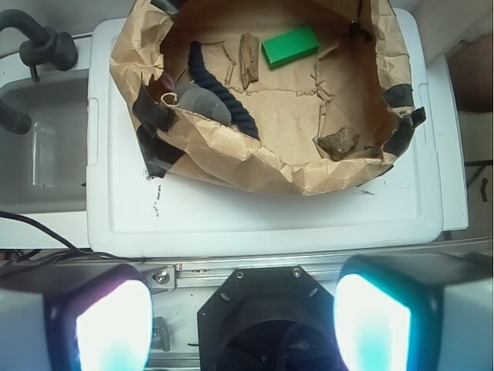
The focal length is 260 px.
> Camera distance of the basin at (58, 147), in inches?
12.0 inches.
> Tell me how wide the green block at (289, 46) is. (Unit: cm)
3.4 centimeters.
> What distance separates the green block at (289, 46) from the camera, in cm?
29.4 centimeters.
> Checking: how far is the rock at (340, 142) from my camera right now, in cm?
26.7 centimeters.
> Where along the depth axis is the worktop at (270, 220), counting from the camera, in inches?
11.4 inches.
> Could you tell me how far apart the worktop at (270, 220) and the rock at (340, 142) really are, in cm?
11.4 centimeters.
